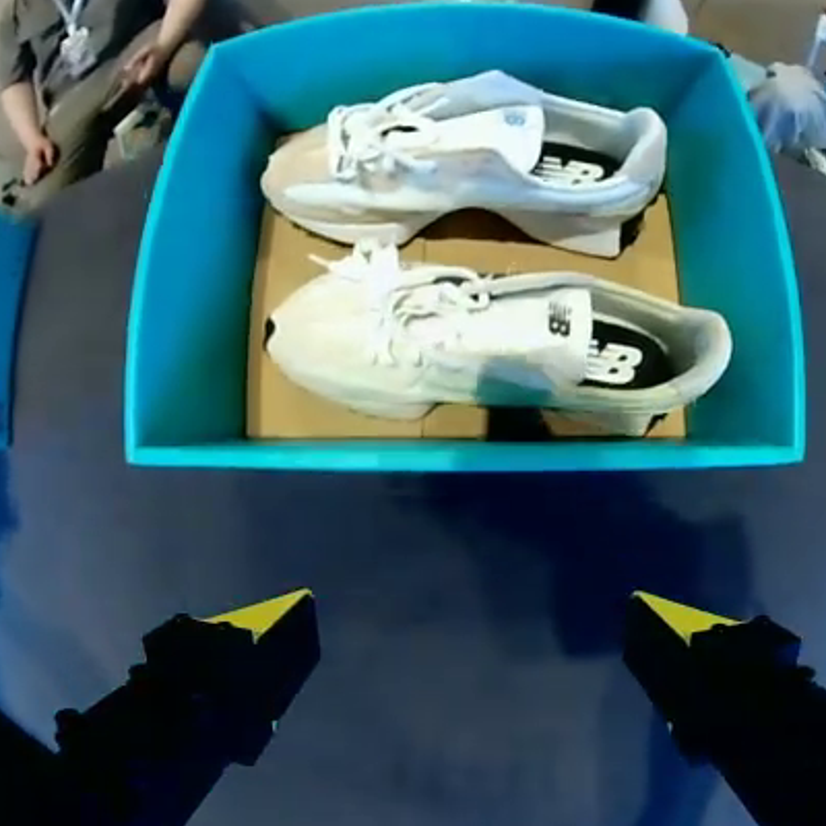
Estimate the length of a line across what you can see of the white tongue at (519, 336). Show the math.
Actual size ≈ 8.6 cm
Edges: (424, 336), (589, 336)
Size in pixels = 589 - 424 = 165 px
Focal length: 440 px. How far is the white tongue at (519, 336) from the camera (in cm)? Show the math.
Distance from the camera = focal length × actual size / size in pixels = 440 × 8.6 / 165 = 22.9 cm
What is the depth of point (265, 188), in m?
0.25
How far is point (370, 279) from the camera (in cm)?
22.8
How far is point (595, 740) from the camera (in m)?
0.34
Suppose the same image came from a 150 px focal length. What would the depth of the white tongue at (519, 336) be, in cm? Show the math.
Distance from the camera = focal length × actual size / size in pixels = 150 × 8.6 / 165 = 7.8 cm
